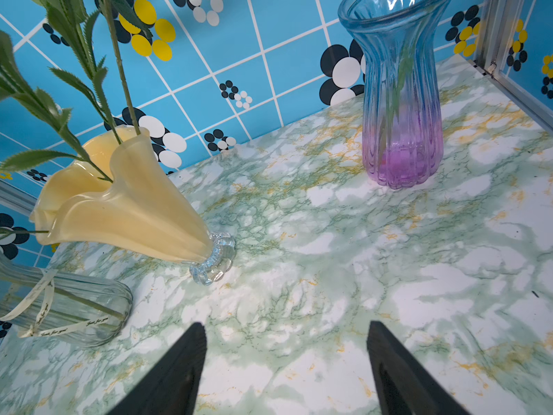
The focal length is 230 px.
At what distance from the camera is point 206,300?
37.2cm

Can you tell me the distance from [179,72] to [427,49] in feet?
1.410

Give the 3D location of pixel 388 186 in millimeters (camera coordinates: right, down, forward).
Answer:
(172, -31, 353)

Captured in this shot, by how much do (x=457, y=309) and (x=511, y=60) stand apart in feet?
1.410

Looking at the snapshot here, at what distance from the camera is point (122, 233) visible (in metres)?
0.260

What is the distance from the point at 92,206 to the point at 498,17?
65.0cm

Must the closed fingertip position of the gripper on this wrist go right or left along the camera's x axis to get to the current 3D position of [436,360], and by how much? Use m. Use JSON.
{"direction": "right", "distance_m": 0.155}

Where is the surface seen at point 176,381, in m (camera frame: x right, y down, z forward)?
(-0.030, 0.049, 0.071)

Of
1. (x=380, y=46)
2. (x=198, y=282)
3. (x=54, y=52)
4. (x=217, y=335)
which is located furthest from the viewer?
(x=54, y=52)

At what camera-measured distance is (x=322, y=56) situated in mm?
449

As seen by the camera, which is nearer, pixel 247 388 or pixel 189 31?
pixel 247 388

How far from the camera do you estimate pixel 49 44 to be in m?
0.417

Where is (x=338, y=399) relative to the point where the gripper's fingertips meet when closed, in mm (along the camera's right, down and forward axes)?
(62, 137, 147)

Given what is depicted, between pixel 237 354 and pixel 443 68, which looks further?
pixel 443 68

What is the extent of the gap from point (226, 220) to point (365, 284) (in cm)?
27.2

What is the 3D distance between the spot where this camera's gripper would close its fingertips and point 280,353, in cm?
22.6

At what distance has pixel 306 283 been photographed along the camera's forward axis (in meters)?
0.322

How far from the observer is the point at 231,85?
48.3 cm

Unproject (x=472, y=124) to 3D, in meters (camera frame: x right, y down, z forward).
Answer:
(0.304, -0.121, 0.352)

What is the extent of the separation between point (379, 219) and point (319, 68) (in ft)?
1.039

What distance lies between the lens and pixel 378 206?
34.1cm

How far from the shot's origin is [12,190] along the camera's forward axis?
66.8 cm

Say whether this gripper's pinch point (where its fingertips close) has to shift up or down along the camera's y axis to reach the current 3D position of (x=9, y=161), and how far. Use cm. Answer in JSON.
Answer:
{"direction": "up", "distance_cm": 7.5}

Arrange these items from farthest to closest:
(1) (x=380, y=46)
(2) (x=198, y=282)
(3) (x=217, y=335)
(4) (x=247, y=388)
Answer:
(2) (x=198, y=282)
(3) (x=217, y=335)
(4) (x=247, y=388)
(1) (x=380, y=46)

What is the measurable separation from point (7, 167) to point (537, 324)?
43.4 cm

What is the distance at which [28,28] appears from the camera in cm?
40.0

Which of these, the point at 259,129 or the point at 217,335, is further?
the point at 259,129
